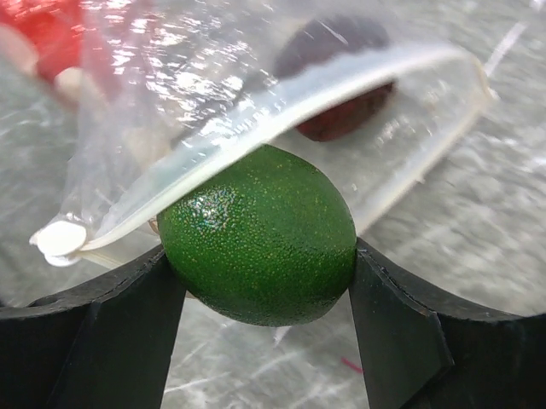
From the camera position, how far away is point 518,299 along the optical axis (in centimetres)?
20.9

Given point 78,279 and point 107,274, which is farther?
point 78,279

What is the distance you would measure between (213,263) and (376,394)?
0.212 feet

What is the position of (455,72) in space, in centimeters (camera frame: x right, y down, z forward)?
(12.5, -9.2, 23.5)

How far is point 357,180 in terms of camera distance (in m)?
0.23

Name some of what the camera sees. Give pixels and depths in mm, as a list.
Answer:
- dark green fake fruit (260, 234): 104 mm

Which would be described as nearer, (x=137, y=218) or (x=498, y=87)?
(x=137, y=218)

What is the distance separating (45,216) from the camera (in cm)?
25.0

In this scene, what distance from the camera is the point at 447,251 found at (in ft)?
0.71

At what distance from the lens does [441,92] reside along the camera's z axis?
0.769 feet

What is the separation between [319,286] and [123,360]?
0.203ft

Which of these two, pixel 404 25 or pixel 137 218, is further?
pixel 404 25

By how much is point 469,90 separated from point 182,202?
0.22 metres

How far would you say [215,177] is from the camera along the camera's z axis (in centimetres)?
10.9

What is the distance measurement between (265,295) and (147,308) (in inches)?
1.43

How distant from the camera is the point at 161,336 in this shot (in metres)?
0.11

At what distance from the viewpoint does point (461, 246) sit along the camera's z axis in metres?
0.22

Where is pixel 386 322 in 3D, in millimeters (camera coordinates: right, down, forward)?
(30, 33, 93)
